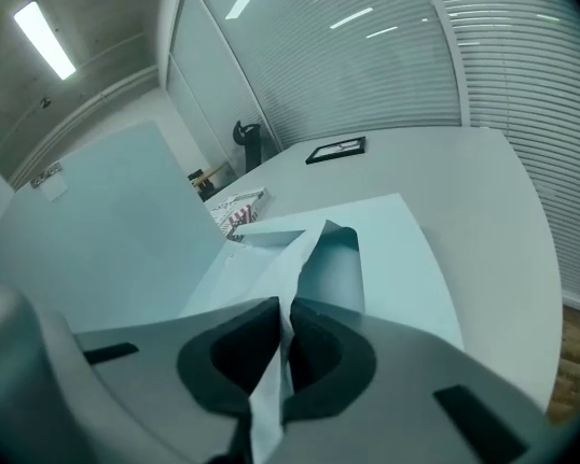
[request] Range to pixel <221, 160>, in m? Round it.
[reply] approx. 2.08 m
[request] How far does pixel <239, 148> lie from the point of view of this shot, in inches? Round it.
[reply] approx. 59 in
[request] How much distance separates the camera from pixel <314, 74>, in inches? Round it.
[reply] approx. 22 in
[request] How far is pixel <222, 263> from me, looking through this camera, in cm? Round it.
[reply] approx. 25 cm
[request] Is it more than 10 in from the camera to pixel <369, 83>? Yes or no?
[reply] yes
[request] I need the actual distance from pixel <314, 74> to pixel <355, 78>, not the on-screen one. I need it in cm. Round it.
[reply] approx. 21 cm
